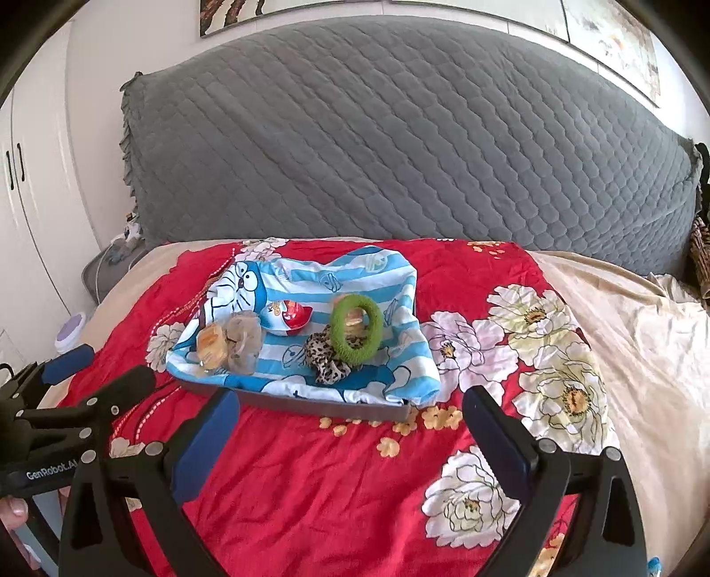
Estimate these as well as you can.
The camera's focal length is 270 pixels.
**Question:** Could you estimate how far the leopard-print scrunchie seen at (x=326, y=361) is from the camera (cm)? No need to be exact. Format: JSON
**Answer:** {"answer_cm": 26}

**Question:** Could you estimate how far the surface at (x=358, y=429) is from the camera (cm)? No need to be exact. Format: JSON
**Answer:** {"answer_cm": 23}

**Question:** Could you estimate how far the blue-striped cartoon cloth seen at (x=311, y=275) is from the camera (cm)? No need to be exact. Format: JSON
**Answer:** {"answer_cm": 37}

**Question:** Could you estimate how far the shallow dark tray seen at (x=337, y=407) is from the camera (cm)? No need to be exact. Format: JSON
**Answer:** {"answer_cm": 23}

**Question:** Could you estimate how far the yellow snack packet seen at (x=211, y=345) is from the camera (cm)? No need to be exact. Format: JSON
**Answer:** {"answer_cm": 26}

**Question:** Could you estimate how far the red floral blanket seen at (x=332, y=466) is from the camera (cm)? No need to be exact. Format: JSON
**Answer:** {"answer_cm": 21}

